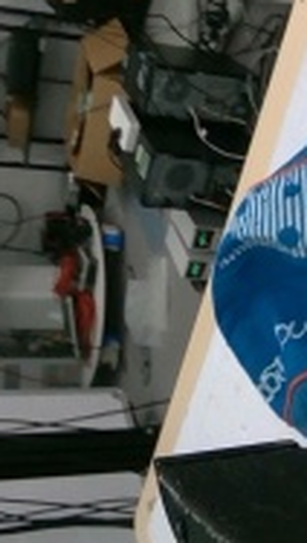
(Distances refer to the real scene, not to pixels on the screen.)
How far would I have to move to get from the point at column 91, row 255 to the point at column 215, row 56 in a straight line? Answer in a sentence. The segment joining the point at column 91, row 255 and the point at column 215, row 56 has a length of 1.47 m.
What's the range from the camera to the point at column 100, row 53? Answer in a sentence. The depth of the point at column 100, row 53 is 2.68 m.
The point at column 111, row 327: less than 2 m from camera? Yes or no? No
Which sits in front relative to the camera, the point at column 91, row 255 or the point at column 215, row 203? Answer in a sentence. Between the point at column 91, row 255 and the point at column 215, row 203, the one more in the foreground is the point at column 215, row 203.
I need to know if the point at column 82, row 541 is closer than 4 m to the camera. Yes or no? Yes
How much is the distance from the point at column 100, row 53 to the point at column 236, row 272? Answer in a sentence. The vector from the point at column 100, row 53 to the point at column 236, row 272 has a length of 2.54 m.
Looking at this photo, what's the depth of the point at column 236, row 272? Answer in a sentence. The range from the camera to the point at column 236, row 272 is 0.34 m.
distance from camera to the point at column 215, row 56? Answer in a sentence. The estimated depth of the point at column 215, row 56 from the camera is 1.95 m.
